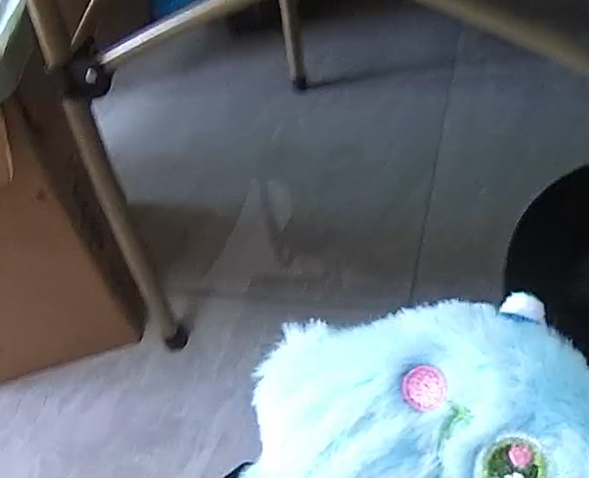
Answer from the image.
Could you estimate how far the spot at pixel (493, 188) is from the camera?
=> 72.7 centimetres
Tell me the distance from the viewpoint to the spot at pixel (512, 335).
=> 11.9 centimetres
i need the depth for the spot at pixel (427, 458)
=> 10.5 centimetres
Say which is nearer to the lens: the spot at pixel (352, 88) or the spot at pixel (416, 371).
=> The spot at pixel (416, 371)
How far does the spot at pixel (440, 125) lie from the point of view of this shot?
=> 81.6 centimetres
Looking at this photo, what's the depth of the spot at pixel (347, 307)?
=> 64.6 centimetres
